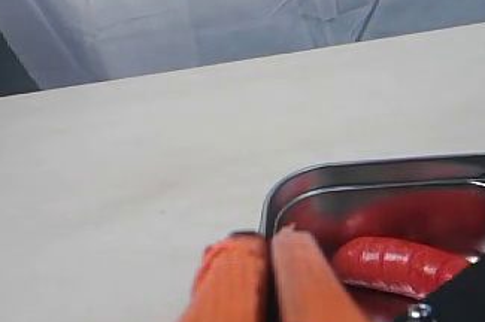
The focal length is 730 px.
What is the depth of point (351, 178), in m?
0.41
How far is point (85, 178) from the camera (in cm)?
54.9
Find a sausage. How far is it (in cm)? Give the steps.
Position in the image: (390, 266)
Edges: (393, 293), (404, 241)
Size in the image = √((404 − 393)² + (293 − 241)²) = 53 px
True size ≈ 2.8 cm
Depth = focal length × true size / size in the image = 730 × 2.8 / 53 = 38.6 cm
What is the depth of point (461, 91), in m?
0.60
